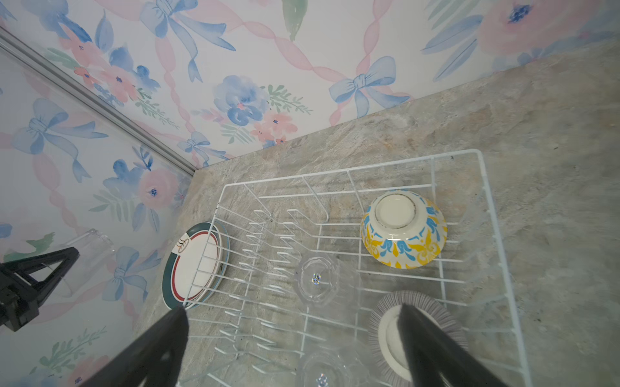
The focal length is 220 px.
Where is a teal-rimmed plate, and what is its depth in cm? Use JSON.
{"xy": [181, 263], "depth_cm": 57.4}
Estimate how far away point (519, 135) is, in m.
0.342
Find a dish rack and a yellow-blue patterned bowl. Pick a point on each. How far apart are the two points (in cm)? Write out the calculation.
Dish rack: pixel (287, 218), depth ~ 50.6 cm
Yellow-blue patterned bowl: pixel (403, 222), depth ~ 29.3 cm
Difference in the image plane ~ 16.4 cm
Depth difference = 50.6 - 29.3 = 21.3 cm
Distance = sqrt(difference in the image plane**2 + depth difference**2) = sqrt(16.4**2 + 21.3**2) = 26.9 cm
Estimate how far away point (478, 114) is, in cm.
38.9
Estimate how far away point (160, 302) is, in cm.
60.2
